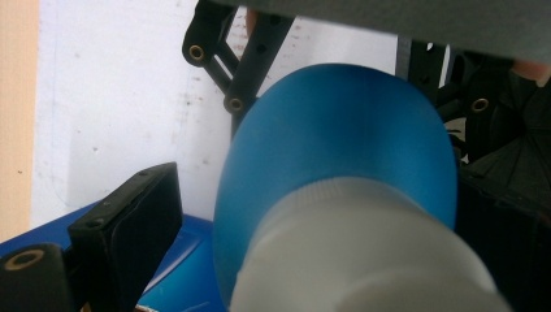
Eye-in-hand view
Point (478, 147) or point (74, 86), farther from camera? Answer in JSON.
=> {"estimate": "point (478, 147)"}
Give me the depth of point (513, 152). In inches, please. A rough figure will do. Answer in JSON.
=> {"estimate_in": 17}
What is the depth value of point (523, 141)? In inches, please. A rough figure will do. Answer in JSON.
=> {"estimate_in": 17}
